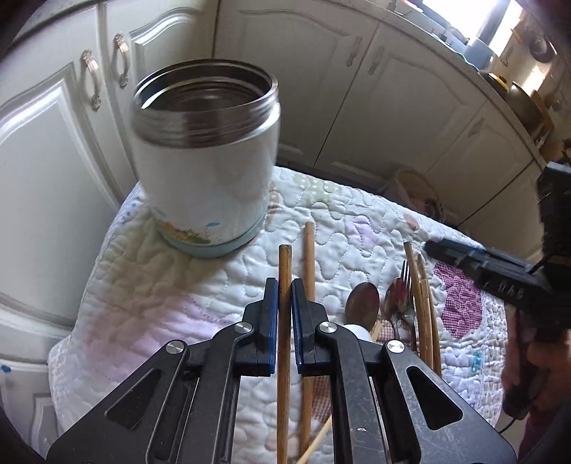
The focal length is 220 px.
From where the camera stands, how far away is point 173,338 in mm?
138

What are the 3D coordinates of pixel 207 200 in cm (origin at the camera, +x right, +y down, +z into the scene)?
(-4.2, -1.9, 11.7)

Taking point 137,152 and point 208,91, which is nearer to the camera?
point 137,152

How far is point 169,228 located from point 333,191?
172 millimetres

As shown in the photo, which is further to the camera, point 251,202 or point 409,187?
point 409,187

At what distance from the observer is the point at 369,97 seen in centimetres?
57.5

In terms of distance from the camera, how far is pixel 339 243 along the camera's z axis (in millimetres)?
208

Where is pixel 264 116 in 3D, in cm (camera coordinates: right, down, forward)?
(-0.9, -5.9, 10.0)

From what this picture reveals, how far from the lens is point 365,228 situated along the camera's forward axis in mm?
222

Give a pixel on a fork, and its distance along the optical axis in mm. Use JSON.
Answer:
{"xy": [405, 276], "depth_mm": 193}

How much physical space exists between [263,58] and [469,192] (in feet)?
3.454

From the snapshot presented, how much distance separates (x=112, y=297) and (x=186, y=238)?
0.289ft

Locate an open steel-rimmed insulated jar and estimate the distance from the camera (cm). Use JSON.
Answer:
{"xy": [207, 157], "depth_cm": 9.3}

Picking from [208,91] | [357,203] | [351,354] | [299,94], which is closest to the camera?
[351,354]

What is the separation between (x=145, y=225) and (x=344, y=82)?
67.9cm

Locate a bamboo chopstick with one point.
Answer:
(284, 271)

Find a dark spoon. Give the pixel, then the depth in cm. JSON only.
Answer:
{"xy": [362, 303], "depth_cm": 17.1}

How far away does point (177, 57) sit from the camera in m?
0.358

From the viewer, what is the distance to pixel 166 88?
0.337 feet

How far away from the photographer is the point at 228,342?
0.229 feet

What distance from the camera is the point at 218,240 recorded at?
0.157 meters
